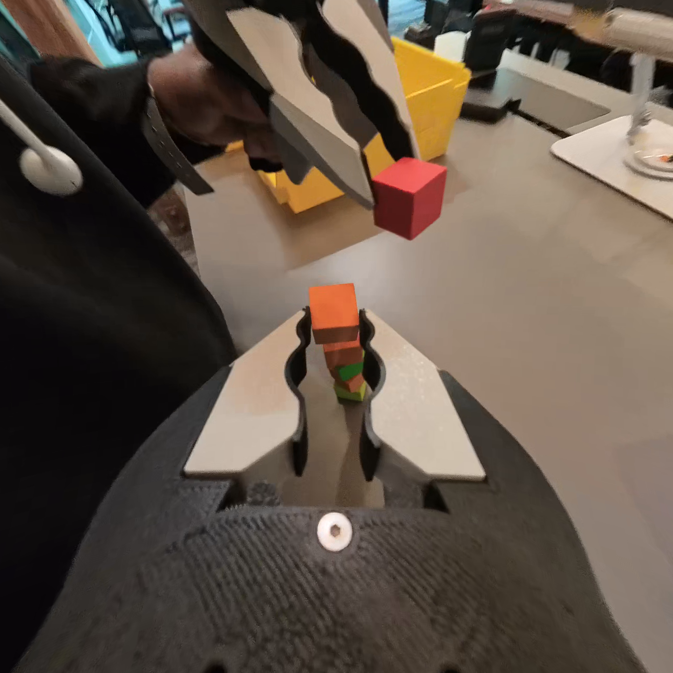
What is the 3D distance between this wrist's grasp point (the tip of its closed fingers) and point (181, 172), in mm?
171

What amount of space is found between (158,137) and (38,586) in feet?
0.847

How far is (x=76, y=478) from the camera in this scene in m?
0.145

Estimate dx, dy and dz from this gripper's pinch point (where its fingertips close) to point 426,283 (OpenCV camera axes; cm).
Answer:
(10.4, -4.7, 17.4)

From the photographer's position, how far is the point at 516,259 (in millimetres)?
329

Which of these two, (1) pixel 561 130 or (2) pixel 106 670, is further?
(1) pixel 561 130

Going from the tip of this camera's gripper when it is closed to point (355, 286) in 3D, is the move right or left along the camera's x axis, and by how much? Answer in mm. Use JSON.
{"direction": "right", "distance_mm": 23}

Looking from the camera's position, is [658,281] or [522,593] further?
[658,281]

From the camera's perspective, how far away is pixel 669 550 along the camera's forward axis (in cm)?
18.6

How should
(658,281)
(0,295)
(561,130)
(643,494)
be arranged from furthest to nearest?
(561,130), (658,281), (643,494), (0,295)

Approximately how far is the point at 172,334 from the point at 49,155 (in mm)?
121

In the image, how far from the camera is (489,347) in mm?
277

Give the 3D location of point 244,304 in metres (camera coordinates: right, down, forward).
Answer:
(-0.112, -0.039, 0.343)

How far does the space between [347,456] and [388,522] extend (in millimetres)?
202

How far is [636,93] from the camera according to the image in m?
0.361

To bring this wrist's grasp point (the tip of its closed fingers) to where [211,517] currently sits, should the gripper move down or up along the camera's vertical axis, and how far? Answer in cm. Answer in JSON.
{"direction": "down", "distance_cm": 4.8}

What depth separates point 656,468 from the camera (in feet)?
0.687

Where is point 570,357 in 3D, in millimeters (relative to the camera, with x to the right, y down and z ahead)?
(216, 20, 261)

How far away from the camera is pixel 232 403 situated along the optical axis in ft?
0.263

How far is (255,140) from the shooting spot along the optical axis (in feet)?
0.652

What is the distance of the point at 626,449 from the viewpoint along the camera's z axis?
0.716ft

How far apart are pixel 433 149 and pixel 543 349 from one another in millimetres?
347

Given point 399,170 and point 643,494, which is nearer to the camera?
point 399,170

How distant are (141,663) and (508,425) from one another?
0.871ft

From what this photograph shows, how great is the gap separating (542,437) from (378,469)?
0.225 metres

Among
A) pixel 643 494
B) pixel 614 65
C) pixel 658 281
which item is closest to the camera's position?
pixel 643 494

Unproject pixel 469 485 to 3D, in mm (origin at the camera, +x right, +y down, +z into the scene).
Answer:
(29, 32, 62)
